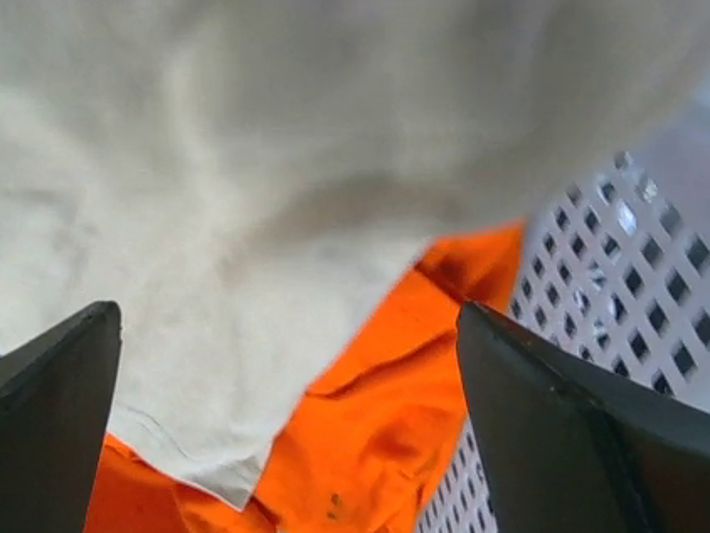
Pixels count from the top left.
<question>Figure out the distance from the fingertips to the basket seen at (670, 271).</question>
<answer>~9.5 centimetres</answer>
